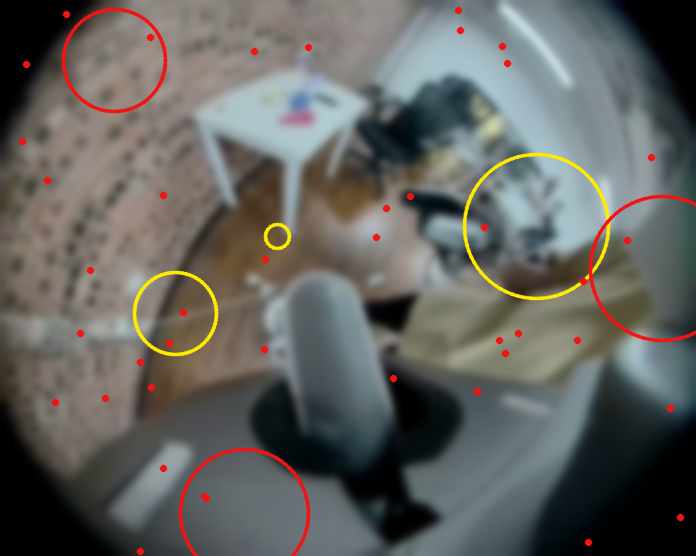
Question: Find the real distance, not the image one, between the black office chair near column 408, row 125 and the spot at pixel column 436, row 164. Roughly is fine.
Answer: Around 1615 mm.

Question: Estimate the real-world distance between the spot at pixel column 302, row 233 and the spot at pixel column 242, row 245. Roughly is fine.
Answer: Around 453 mm.

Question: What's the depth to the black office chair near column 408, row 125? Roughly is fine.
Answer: Around 1112 mm.

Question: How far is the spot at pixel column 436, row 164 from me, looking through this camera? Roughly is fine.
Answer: Around 2308 mm.

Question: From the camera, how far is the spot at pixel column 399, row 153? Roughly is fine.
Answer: Around 1079 mm.

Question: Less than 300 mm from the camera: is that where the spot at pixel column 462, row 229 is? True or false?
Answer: True.

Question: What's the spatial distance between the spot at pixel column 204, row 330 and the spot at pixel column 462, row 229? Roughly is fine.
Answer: Around 1331 mm.

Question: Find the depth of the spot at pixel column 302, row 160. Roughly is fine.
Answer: Around 515 mm.

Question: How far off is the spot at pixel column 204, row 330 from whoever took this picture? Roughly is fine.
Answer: Around 824 mm.

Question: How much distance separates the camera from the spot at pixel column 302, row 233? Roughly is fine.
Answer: Around 1210 mm.

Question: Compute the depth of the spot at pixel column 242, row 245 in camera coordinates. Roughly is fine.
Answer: Around 1021 mm.

